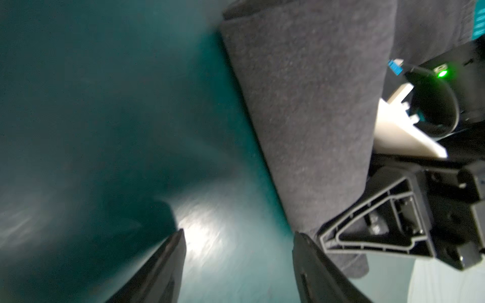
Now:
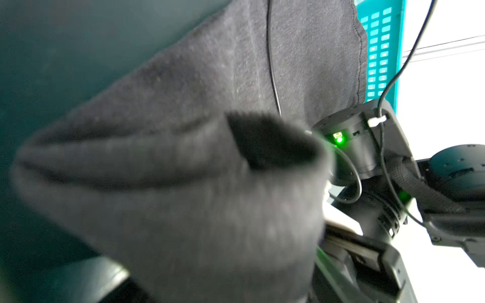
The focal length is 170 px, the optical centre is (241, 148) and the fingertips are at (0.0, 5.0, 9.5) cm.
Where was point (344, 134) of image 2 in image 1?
[450, 65]
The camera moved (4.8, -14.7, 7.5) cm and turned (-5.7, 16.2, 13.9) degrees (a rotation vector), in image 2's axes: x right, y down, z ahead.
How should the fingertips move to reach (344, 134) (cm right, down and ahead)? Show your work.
Same point in image 1: (450, 65)
Lens distortion: small
Corrected for the turn = (450, 65) rotated by (5.7, -16.2, -13.9) degrees = (346, 30)
Parallax in y = 30 - 134 = -104 px
Pixels from centre = 30 - 148 = -118 px
Depth = (focal length * move down - pixels from centre * move ahead) / parallax = (170 * (-14.7) - (-118) * 7.5) / (-104) = (-2499 - (-885)) / (-104) = -1614 / (-104) = 15.5 cm
Right of the camera = (x - centre x) * depth / focal length = (344 - 241) * 15.5 / 170 = 9.4 cm
Down from the camera = (y - centre y) * depth / focal length = (134 - 148) * 15.5 / 170 = -1.3 cm
Offset = (right, down, depth) - fingertips = (9.4, -1.3, 15.5) - (0.0, 5.0, 9.5) = (9.4, -6.3, 6.0) cm
Would the fingertips close on that exact spot? no
